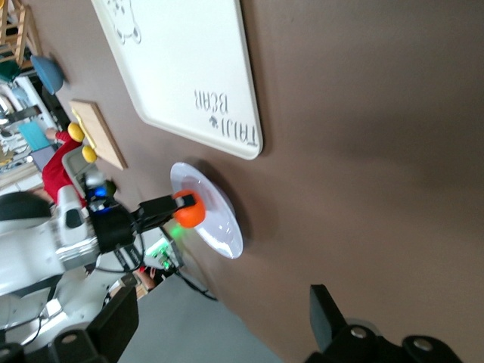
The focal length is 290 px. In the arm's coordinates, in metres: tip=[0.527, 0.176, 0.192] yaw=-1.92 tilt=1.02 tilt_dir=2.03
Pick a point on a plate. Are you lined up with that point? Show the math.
Plate: pixel (219, 223)
Going straight down, the gripper lands at: (391, 147)
Error right in the picture ≈ -0.247 m
Error up in the picture ≈ -0.331 m
Picture right, in the arm's axes = (cos(yaw), sin(yaw)) = (cos(-1.92), sin(-1.92)) = (-0.342, -0.940)
Picture up, in the arm's axes = (-sin(yaw), cos(yaw)) = (0.940, -0.342)
Move = error right × picture right + error up × picture up = -0.247 × (-0.342, -0.940) + (-0.331) × (0.940, -0.342) = (-0.227, 0.345) m
Target = tip + move = (0.527, 0.176) + (-0.227, 0.345) = (0.300, 0.521) m
Length of the move = √((-0.227)² + 0.345²) = 0.413 m
Lined up (within 0.02 m)? 0.413 ≥ 0.02, so no
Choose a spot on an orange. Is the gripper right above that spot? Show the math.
Orange: pixel (189, 210)
Going straight down, the gripper lands at: (391, 147)
Error right in the picture ≈ -0.272 m
Error up in the picture ≈ -0.273 m
Picture right, in the arm's axes = (cos(yaw), sin(yaw)) = (cos(-1.92), sin(-1.92)) = (-0.342, -0.940)
Picture up, in the arm's axes = (-sin(yaw), cos(yaw)) = (0.940, -0.342)
Move = error right × picture right + error up × picture up = -0.272 × (-0.342, -0.940) + (-0.273) × (0.940, -0.342) = (-0.164, 0.349) m
Target = tip + move = (0.527, 0.176) + (-0.164, 0.349) = (0.363, 0.525) m
Length of the move = √((-0.164)² + 0.349²) = 0.386 m
Lined up (within 0.02 m)? 0.386 ≥ 0.02, so no
